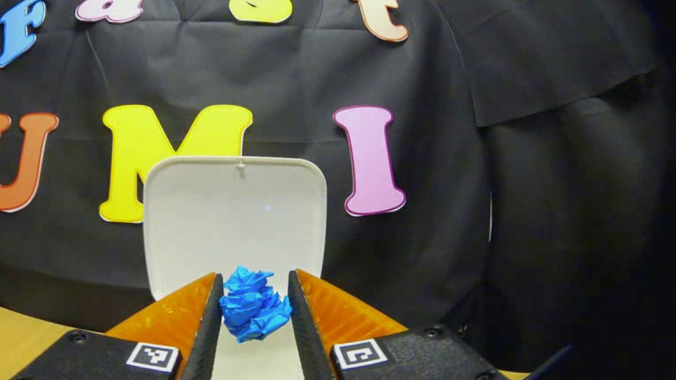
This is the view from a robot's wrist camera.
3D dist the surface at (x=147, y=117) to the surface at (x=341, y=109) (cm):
44
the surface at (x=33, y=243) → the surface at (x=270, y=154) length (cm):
58
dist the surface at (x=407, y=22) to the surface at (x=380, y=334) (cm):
100
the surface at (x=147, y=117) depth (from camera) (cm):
47
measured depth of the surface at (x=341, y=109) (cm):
64
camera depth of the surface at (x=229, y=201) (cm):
24
